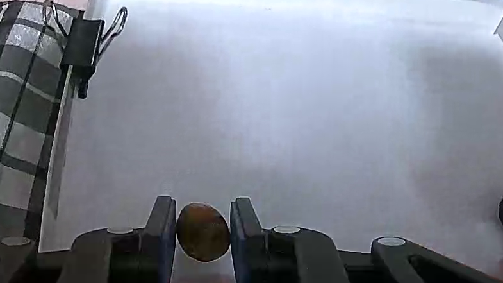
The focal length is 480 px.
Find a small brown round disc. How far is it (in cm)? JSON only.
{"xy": [202, 235], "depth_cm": 14.3}
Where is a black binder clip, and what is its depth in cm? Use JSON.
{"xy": [85, 48], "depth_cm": 20.3}
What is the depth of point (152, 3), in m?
0.28
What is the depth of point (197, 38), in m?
0.26
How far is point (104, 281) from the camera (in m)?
0.08
